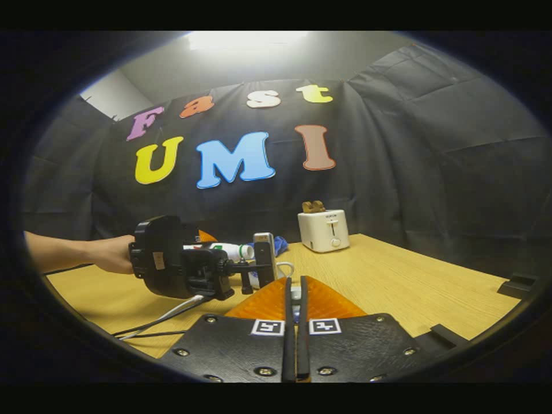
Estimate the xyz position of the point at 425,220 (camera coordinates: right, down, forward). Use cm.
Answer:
(56.9, 5.3, 51.5)

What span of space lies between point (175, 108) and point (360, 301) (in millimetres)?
1342

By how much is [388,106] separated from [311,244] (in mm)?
797

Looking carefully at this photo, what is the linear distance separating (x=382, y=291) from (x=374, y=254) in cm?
23.4

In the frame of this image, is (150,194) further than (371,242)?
Yes

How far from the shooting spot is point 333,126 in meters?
0.795

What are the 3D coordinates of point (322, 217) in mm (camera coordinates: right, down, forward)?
(143, 35, 549)

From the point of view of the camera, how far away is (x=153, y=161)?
2.686 ft

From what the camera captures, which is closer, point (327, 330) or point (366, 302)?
point (327, 330)

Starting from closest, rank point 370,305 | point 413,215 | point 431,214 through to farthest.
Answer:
point 370,305, point 431,214, point 413,215

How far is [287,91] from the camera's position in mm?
830

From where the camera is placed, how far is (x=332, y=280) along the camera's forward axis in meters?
0.334

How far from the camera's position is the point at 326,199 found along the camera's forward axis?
2.595 feet

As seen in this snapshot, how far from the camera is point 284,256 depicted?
0.611 m

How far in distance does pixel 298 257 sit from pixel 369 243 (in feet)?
0.857

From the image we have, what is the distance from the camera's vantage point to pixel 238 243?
810mm

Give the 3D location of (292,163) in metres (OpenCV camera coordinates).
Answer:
(0.072, -0.221, 0.790)

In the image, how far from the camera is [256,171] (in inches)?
31.24

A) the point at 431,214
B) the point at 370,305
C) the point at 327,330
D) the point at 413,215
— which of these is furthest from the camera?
the point at 413,215

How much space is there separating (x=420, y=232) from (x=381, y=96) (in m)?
0.753

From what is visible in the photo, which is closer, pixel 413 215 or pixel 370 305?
pixel 370 305

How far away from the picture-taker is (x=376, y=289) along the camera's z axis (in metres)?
0.245

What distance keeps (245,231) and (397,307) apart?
2.311 ft
